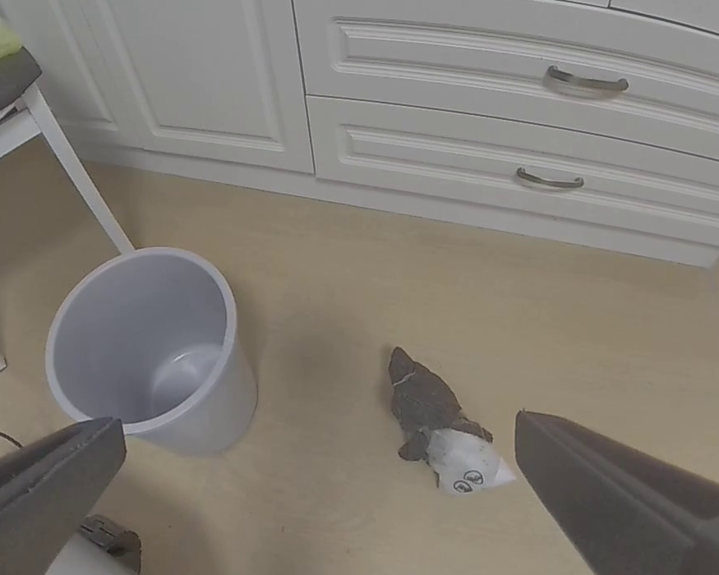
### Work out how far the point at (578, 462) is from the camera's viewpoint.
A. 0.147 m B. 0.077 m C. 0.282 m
B.

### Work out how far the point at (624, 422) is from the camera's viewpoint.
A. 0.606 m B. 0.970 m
A.

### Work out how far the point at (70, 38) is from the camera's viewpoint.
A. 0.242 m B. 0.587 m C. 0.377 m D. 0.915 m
B.

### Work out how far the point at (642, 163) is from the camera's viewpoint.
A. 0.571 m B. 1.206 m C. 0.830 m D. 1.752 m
A.

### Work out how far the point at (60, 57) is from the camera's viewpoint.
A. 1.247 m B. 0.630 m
B.

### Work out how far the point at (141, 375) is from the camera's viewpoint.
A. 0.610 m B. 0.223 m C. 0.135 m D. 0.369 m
A.

